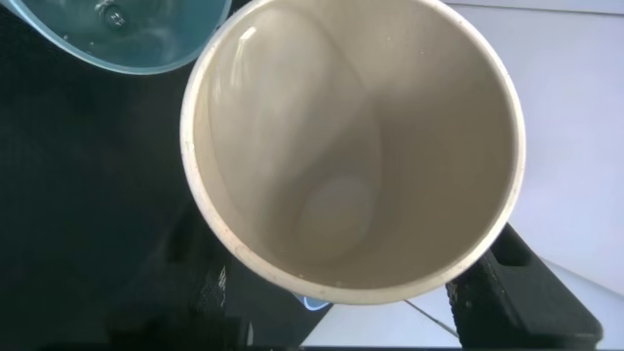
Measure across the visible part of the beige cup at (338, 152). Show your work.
True span ≈ 8.0 cm
Opposite edges: (182, 152), (524, 152)
Apparent span = 524 - 182 = 342 px
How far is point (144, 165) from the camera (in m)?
0.226
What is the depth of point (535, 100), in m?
0.406
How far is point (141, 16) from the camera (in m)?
0.171
